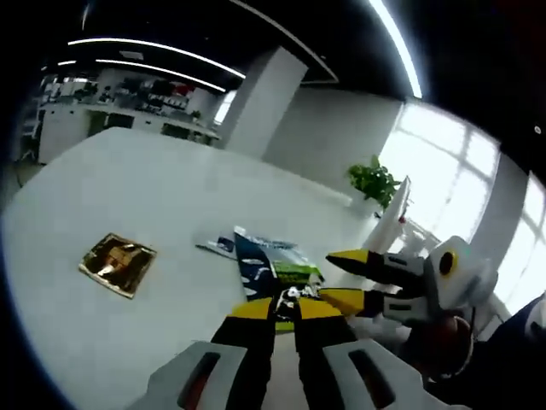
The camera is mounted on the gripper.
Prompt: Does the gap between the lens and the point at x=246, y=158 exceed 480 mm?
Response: yep

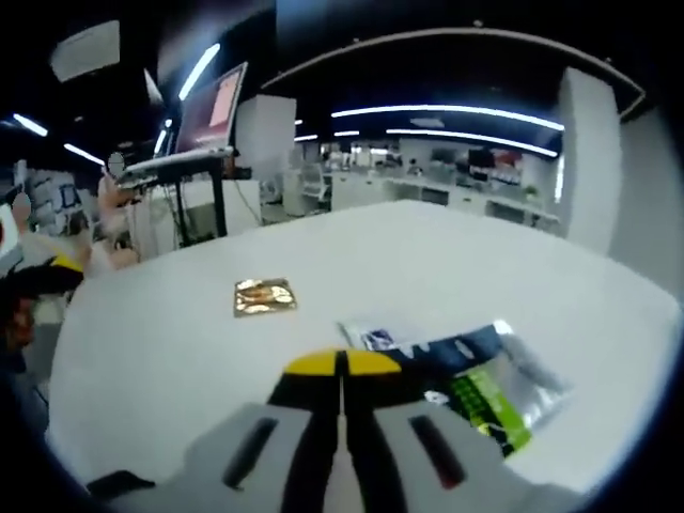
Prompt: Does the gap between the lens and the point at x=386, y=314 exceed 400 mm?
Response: nope

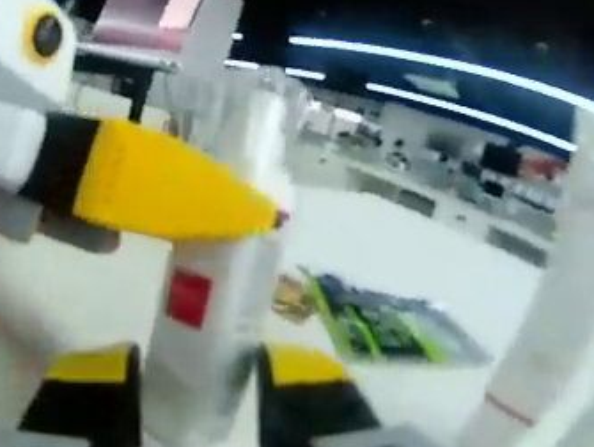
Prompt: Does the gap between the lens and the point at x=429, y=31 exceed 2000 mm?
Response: yep

